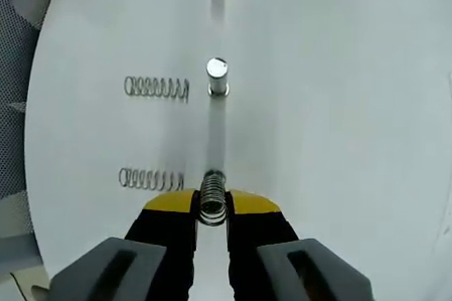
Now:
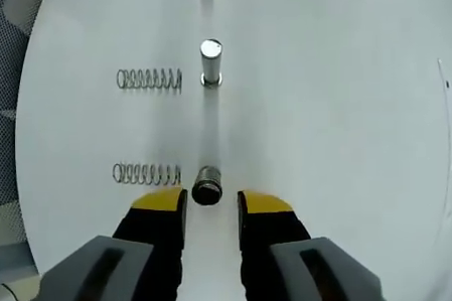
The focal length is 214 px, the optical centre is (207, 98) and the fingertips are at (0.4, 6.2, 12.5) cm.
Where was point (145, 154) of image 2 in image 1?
[151, 159]
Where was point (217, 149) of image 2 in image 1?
[223, 157]
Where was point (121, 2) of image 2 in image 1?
[130, 5]
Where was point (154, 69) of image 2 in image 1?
[161, 78]
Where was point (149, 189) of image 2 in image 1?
[153, 194]
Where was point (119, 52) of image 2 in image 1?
[127, 57]
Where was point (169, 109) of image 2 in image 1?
[176, 116]
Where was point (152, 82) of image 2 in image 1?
[159, 90]
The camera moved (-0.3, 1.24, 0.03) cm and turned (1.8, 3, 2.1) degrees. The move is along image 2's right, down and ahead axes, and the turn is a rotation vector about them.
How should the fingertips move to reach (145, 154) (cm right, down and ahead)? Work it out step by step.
Same point in image 1: (151, 159)
Lens distortion: small
With the camera's turn undone = (151, 159) rotated by (-1.8, -3, -2.1) degrees = (141, 170)
Parallax in y = 170 − 154 = 16 px
Pixels from centre = 170 − 98 = 72 px
Depth = (focal length × move down − pixels from centre × move ahead) ÷ parallax = (214 × 1.24 − 72 × 0.03) ÷ 16 = (265.36 − 2.16) ÷ 16 = 263.2 ÷ 16 = 16.4 cm
Right of the camera ≈ -5.0 cm
Down from the camera ≈ 4.5 cm
Offset = (right, down, depth) − fingertips = (-5.0, 4.5, 16.4) − (0.4, 6.2, 12.5) = (-5.4, -1.7, 3.9) cm
Is that point where the fingertips would close? no
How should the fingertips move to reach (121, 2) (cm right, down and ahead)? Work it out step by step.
Same point in image 1: (130, 5)
Lens distortion: too large to triangulate
Depth by eye ≈ 18.7 cm
Right of the camera ≈ -8.7 cm
Down from the camera ≈ -9.7 cm
Offset = (right, down, depth) − fingertips = (-8.7, -9.7, 18.7) − (0.4, 6.2, 12.5) = (-9.1, -15.9, 6.2) cm
Is that point where the fingertips would close? no
